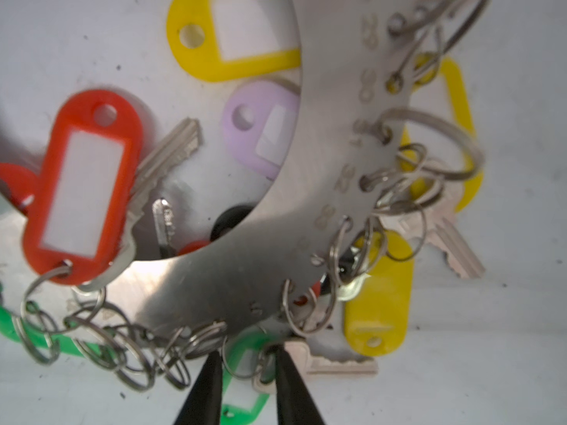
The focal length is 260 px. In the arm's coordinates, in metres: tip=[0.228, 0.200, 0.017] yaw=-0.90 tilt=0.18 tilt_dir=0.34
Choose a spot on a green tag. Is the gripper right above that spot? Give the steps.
Green tag: pixel (244, 403)
Where the gripper would land: (242, 351)
Error right in the image ~ -0.001 m
Error up in the image ~ -0.026 m
Image right, in the arm's axes = (cos(yaw), sin(yaw)) = (cos(-0.90), sin(-0.90)) = (0.622, -0.783)
Image up, in the arm's axes = (-sin(yaw), cos(yaw)) = (0.783, 0.622)
Move = error right * image right + error up * image up = -0.001 * (0.622, -0.783) + (-0.026) * (0.783, 0.622) = (-0.021, -0.015) m
New position = tip + move = (0.228, 0.200) + (-0.021, -0.015) = (0.207, 0.185) m
Distance to move = sqrt((-0.021)**2 + (-0.015)**2) = 0.026 m
Lined up (within 0.02 m)? 0.026 >= 0.02, so no
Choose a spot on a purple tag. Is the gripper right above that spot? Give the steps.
Purple tag: pixel (258, 125)
Where the gripper would land: (242, 351)
Error right in the image ~ 0.005 m
Error up in the image ~ 0.078 m
Image right, in the arm's axes = (cos(yaw), sin(yaw)) = (cos(-0.90), sin(-0.90)) = (0.622, -0.783)
Image up, in the arm's axes = (-sin(yaw), cos(yaw)) = (0.783, 0.622)
Move = error right * image right + error up * image up = 0.005 * (0.622, -0.783) + 0.078 * (0.783, 0.622) = (0.064, 0.045) m
New position = tip + move = (0.228, 0.200) + (0.064, 0.045) = (0.292, 0.245) m
Distance to move = sqrt(0.064**2 + 0.045**2) = 0.078 m
Lined up (within 0.02 m)? 0.078 >= 0.02, so no
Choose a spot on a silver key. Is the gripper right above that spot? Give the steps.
Silver key: pixel (327, 363)
Where the gripper would land: (242, 351)
Error right in the image ~ 0.034 m
Error up in the image ~ -0.008 m
Image right, in the arm's axes = (cos(yaw), sin(yaw)) = (cos(-0.90), sin(-0.90)) = (0.622, -0.783)
Image up, in the arm's axes = (-sin(yaw), cos(yaw)) = (0.783, 0.622)
Move = error right * image right + error up * image up = 0.034 * (0.622, -0.783) + (-0.008) * (0.783, 0.622) = (0.015, -0.032) m
New position = tip + move = (0.228, 0.200) + (0.015, -0.032) = (0.243, 0.168) m
Distance to move = sqrt(0.015**2 + (-0.032)**2) = 0.035 m
Lined up (within 0.02 m)? 0.035 >= 0.02, so no
